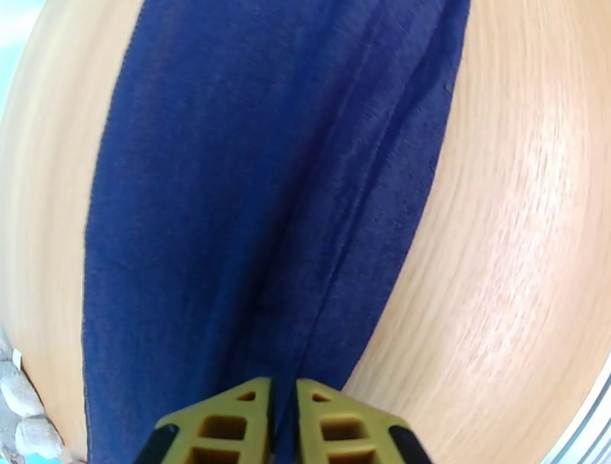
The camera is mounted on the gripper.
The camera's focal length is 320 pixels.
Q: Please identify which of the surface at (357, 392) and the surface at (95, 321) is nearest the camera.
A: the surface at (357, 392)
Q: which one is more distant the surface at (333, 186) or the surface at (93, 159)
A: the surface at (93, 159)
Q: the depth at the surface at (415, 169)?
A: 11 centimetres
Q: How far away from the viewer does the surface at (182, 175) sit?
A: 15 centimetres
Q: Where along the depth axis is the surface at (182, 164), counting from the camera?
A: 15 centimetres
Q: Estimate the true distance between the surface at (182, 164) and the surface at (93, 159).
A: 9 centimetres
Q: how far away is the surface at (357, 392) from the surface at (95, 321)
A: 17 centimetres
